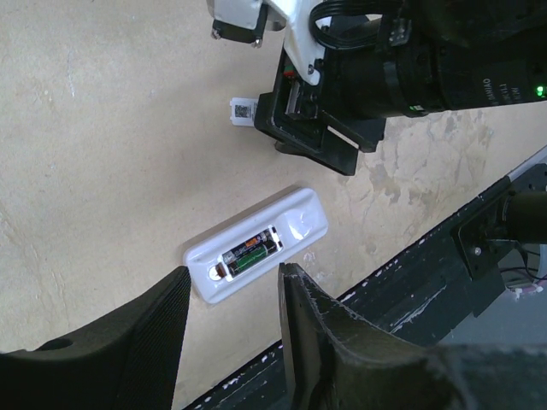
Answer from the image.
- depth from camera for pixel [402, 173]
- ~403 millimetres
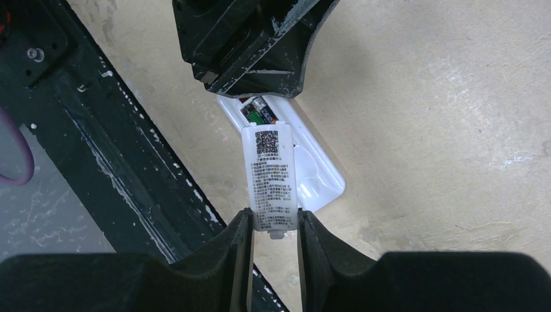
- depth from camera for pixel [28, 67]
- ~273 millimetres
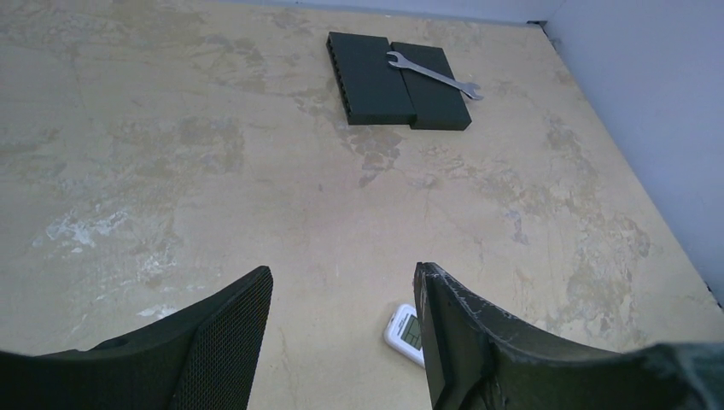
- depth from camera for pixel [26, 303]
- ~318 millimetres
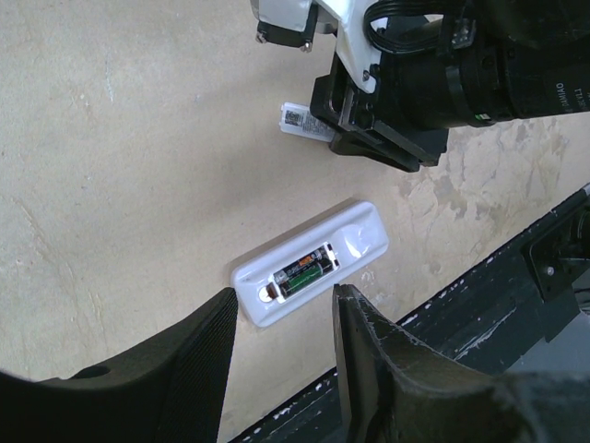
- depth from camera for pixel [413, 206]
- ~361 millimetres
